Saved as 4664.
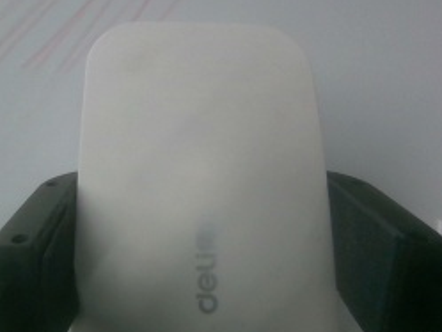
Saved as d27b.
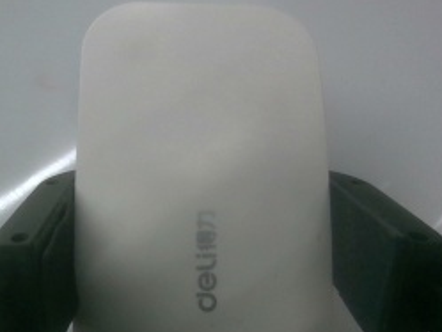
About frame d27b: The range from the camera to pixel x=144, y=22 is 9.7 cm.
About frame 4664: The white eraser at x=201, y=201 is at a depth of 9.0 cm.
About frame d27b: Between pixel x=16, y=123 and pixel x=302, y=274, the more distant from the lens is pixel x=16, y=123.
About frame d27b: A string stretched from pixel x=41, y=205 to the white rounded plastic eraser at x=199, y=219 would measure 3.5 cm.
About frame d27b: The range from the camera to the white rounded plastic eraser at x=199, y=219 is 8.9 cm.
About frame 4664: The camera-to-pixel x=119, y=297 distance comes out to 8.3 cm.
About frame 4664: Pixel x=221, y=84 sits 9.9 cm from the camera.
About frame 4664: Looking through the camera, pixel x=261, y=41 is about 10.5 cm away.
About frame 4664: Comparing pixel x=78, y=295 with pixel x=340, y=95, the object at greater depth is pixel x=340, y=95.
